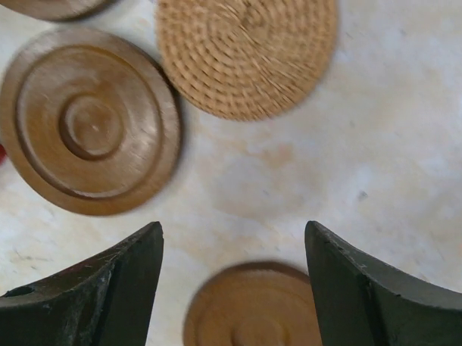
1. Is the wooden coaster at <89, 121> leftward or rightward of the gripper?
left
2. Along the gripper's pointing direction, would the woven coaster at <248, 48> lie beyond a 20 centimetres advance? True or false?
false
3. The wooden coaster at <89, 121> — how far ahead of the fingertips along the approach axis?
2.8 inches
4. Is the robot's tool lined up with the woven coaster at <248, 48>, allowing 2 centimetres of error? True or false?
false
